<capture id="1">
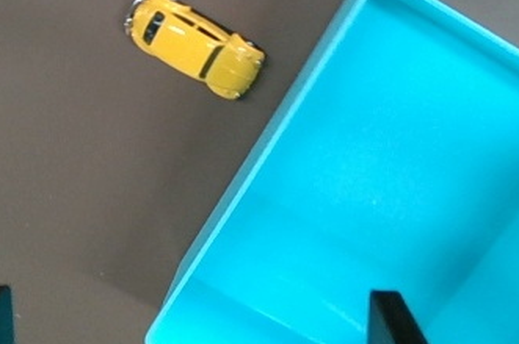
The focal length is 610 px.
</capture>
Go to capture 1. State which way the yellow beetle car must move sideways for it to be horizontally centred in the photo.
right
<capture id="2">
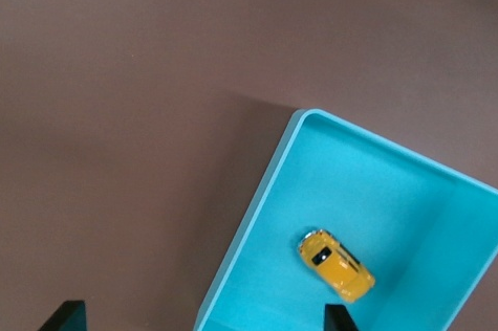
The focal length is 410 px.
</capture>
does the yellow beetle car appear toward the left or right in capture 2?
right
